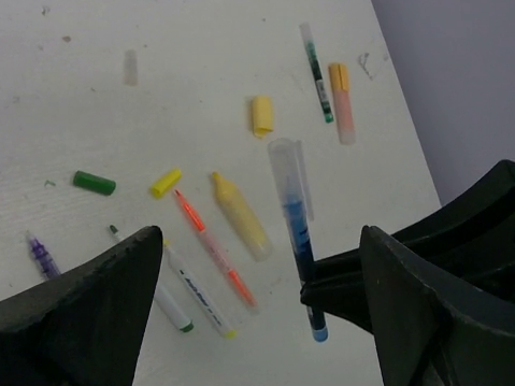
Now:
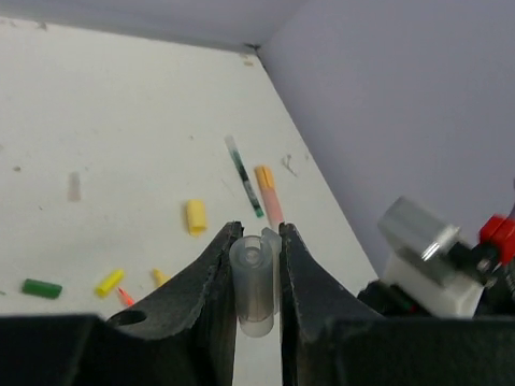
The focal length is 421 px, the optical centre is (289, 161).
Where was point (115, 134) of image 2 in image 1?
[178, 7]
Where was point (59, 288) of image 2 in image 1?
[113, 184]
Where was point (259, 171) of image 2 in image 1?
[334, 70]
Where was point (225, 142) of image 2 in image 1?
[300, 30]
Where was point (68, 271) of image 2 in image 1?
[122, 166]
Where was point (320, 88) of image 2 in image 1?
out of view
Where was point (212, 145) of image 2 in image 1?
[285, 32]
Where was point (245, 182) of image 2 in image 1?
[318, 80]
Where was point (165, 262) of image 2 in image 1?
[225, 165]
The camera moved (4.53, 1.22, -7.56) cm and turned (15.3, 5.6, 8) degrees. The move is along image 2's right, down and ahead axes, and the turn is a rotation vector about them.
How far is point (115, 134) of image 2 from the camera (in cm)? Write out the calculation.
In image 1: (178, 7)
Lens distortion: small
Without the rotation = (178, 7) rotated by (-15.3, -5.6, -8) degrees = (128, 142)
Shift in x = 128 − 115 = 13 px
Pixels from centre = 128 − 289 = -161 px
Depth = (focal length × move right − pixels from centre × move ahead) ÷ shift = (421 × 4.53 − (-161) × (-7.56)) ÷ 13 = (1907.13 − 1217.16) ÷ 13 = 689.97 ÷ 13 = 53.1 cm
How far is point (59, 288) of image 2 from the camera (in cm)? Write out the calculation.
In image 1: (113, 184)
Lens distortion: small
Without the rotation = (113, 184) rotated by (-15.3, -5.6, -8) degrees = (63, 336)
Shift in y = 336 − 288 = 48 px
Pixels from centre = 336 − 161 = 175 px
Depth = (focal length × move down − pixels from centre × move ahead) ÷ shift = (421 × 1.22 − 175 × (-7.56)) ÷ 48 = (513.62 − (-1323)) ÷ 48 = 1836.62 ÷ 48 = 38.3 cm
